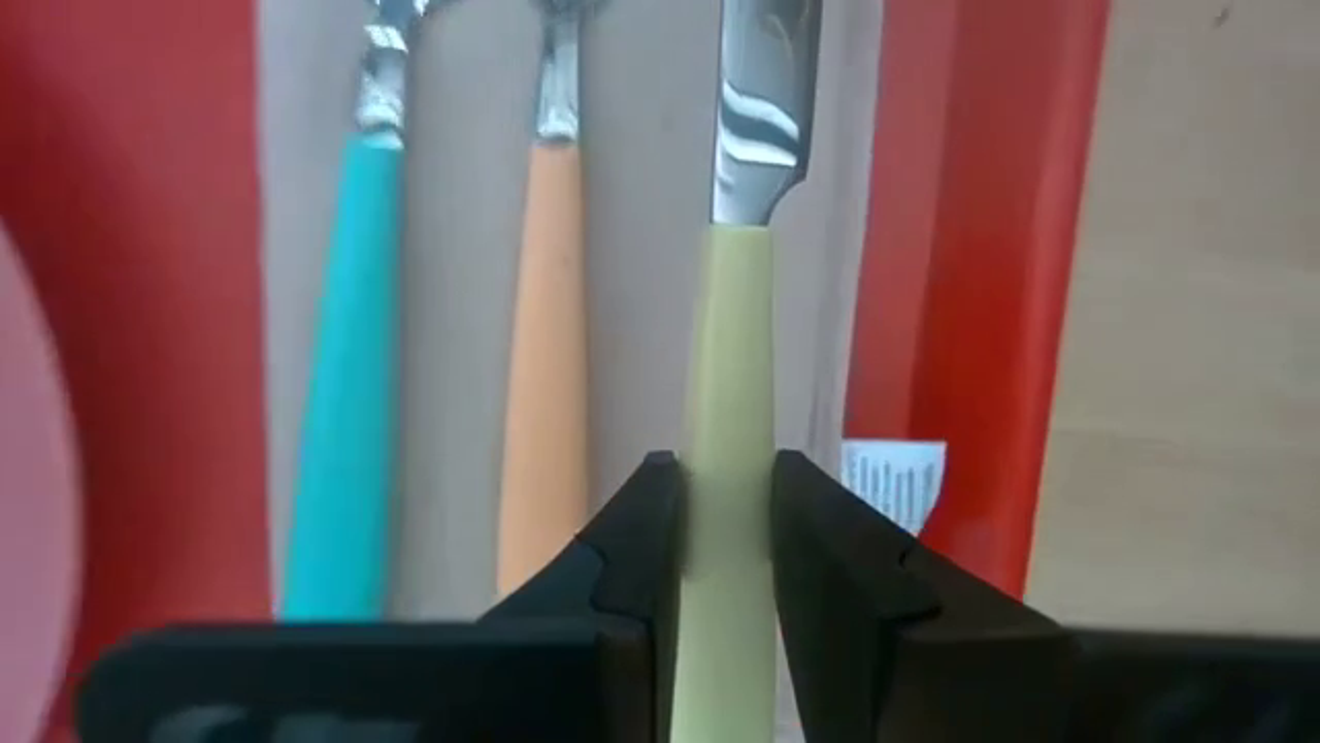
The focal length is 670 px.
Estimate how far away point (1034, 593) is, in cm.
16.9
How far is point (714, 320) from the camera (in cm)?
10.7
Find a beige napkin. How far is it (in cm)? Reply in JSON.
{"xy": [632, 269], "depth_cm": 13.9}
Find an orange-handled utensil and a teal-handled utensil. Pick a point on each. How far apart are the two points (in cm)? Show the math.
Orange-handled utensil: at (539, 349), depth ≈ 13.6 cm
Teal-handled utensil: at (341, 349), depth ≈ 13.0 cm
Gap across the image ≈ 3.8 cm
Depth gap = 13.6 - 13.0 = 0.6 cm
Straight-line distance = √(gap across the image² + depth gap²) = √(3.8² + 0.6²) = 3.8 cm
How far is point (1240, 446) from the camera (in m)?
0.17
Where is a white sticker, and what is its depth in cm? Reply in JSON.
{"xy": [894, 486], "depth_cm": 14.8}
